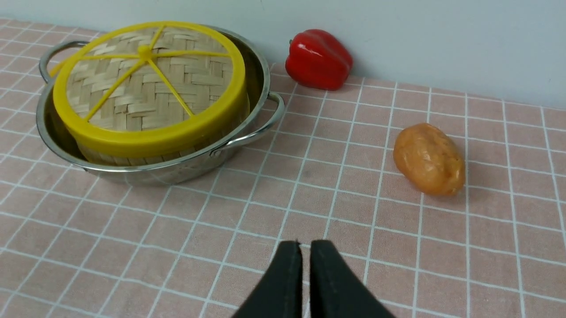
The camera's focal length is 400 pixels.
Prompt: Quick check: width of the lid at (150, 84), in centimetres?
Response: About 21.6 cm

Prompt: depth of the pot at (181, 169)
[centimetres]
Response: About 44.5 cm

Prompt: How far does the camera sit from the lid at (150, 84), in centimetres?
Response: About 45.4 cm

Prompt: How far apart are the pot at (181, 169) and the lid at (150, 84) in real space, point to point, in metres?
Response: About 0.103 m

